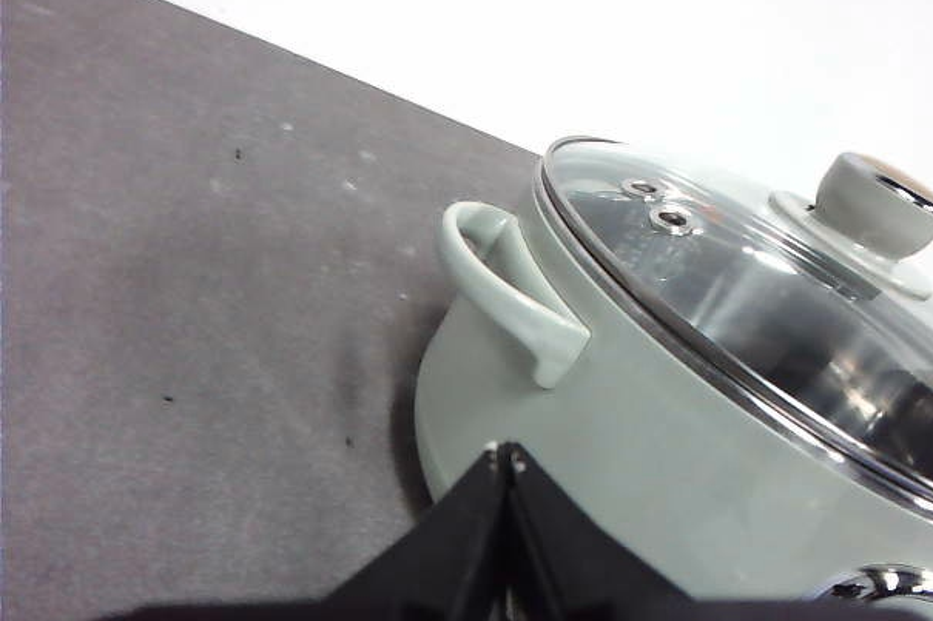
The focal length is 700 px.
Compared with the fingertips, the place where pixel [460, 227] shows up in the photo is higher.
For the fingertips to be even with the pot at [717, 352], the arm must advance 6 cm.
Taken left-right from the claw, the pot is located 6 cm right.
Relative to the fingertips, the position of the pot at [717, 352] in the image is higher.
